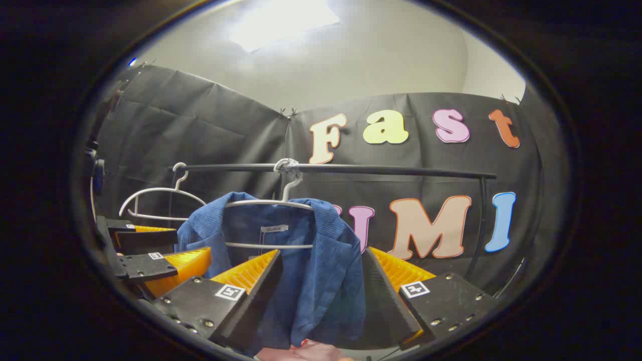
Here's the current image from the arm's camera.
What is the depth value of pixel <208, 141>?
Depth: 65.6 cm.

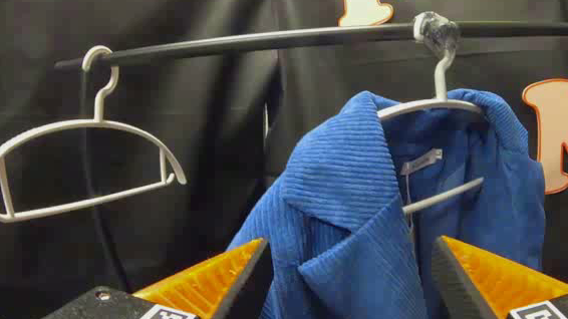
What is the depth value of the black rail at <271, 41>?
Depth: 26.2 cm.

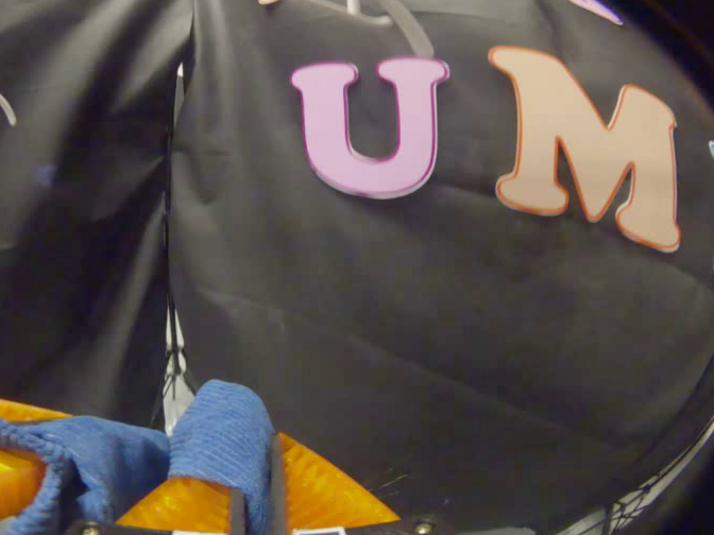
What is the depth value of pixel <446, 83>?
Depth: 45.6 cm.

